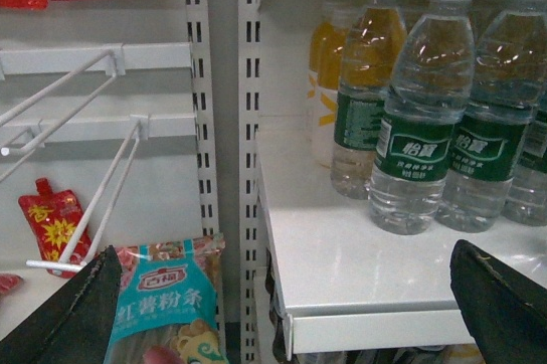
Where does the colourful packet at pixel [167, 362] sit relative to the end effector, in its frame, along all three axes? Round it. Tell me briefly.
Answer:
That's 10 centimetres to the left, 37 centimetres down and 23 centimetres forward.
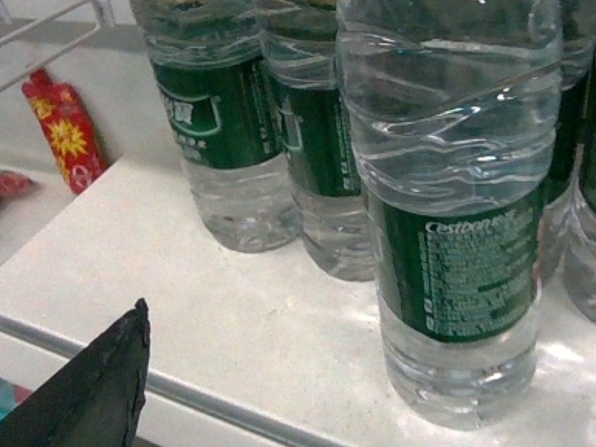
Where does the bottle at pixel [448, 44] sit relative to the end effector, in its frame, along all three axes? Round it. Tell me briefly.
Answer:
That's 2 centimetres to the right, 3 centimetres up and 7 centimetres forward.
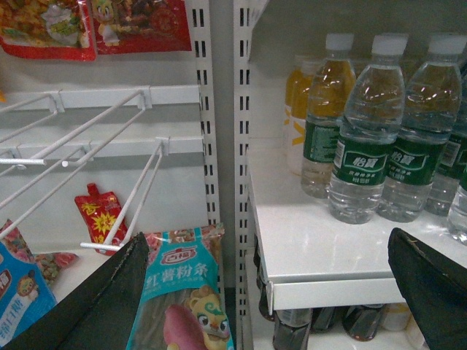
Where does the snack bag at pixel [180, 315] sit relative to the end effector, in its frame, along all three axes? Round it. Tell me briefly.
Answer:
That's 11 centimetres to the left, 37 centimetres down and 23 centimetres forward.
